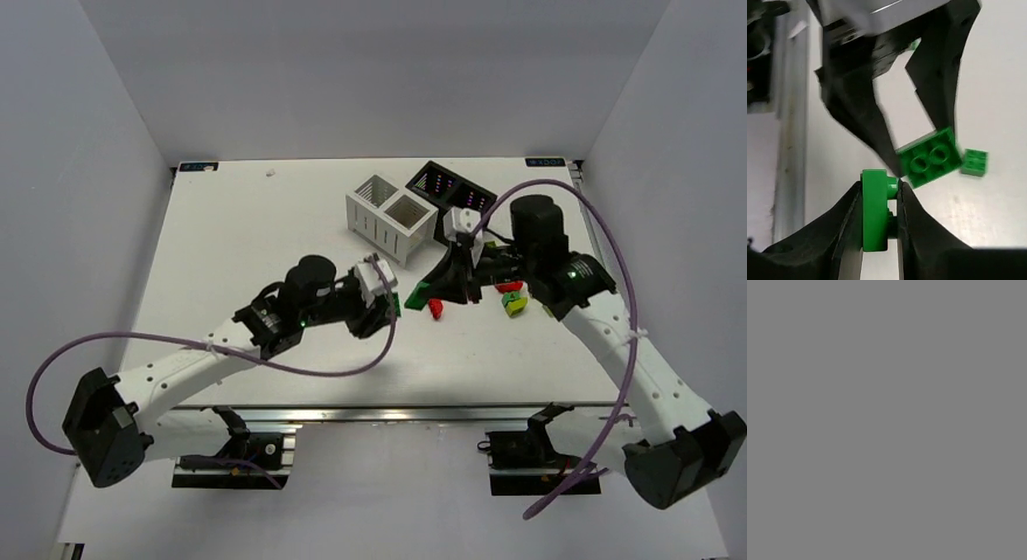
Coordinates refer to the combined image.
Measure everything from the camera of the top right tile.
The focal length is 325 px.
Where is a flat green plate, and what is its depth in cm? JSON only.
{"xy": [877, 214], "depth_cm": 12.4}
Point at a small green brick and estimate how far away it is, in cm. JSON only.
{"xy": [974, 161], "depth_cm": 45.4}
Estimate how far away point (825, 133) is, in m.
0.495
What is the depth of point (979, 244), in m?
0.425
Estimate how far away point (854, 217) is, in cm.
10.2
